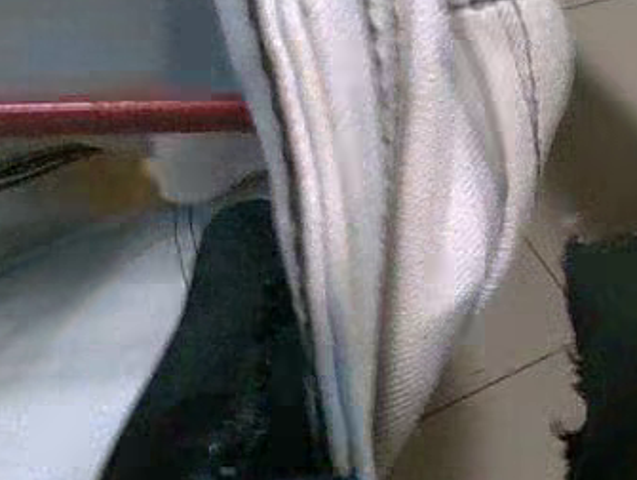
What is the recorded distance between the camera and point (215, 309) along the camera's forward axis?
7.0 cm

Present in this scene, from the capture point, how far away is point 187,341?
0.069 m

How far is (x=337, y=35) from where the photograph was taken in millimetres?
70

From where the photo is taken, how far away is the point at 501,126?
0.113 m

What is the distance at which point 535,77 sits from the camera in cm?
13.1

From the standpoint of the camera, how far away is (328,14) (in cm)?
6.9

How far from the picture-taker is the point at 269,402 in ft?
0.205

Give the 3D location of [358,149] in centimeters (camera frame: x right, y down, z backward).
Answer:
(0.4, -0.8, -7.0)

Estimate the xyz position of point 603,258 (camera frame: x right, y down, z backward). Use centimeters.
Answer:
(3.4, 0.2, -8.9)

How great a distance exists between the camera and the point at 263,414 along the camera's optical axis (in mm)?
61

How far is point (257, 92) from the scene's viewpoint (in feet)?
0.215

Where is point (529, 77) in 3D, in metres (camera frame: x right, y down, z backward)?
(0.037, -0.028, -0.129)
